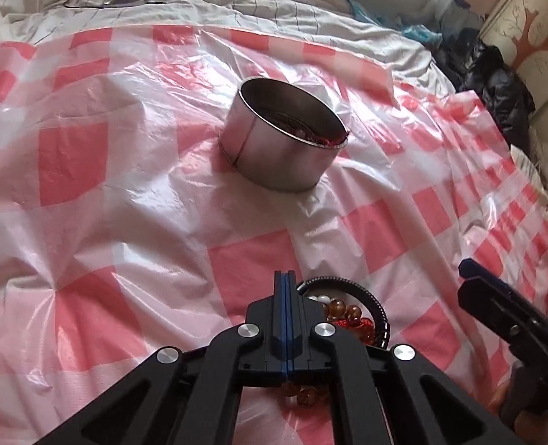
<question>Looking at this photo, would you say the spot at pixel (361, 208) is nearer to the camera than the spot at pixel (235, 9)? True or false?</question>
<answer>true</answer>
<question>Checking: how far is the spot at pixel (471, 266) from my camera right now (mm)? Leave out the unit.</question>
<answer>171</answer>
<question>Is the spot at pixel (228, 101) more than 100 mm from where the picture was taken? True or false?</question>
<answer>true</answer>
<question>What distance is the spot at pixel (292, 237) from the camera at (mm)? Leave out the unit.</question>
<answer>179</answer>
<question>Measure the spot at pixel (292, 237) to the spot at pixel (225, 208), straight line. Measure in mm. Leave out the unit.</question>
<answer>50</answer>
